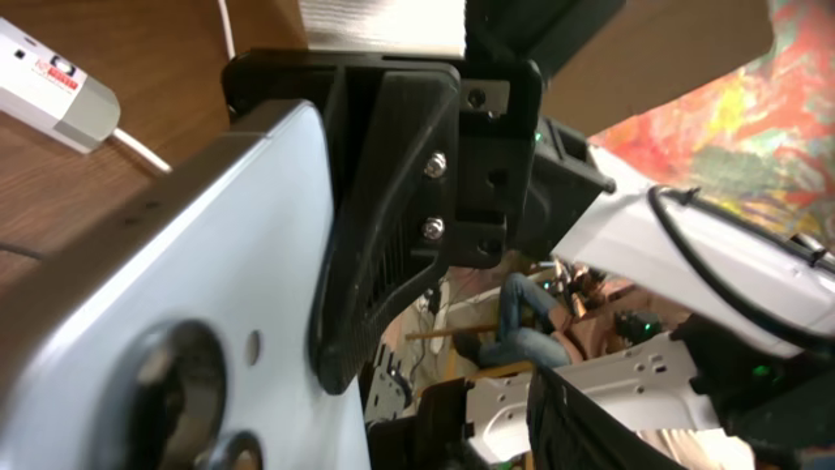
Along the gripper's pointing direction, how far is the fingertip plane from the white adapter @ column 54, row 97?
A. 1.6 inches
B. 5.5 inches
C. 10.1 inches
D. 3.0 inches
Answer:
C. 10.1 inches
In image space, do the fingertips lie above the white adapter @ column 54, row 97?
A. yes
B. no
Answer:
B. no
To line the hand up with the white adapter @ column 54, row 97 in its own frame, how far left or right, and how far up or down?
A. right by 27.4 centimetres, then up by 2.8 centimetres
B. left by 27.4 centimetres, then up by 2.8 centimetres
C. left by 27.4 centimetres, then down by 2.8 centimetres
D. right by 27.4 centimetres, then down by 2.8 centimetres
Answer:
B. left by 27.4 centimetres, then up by 2.8 centimetres
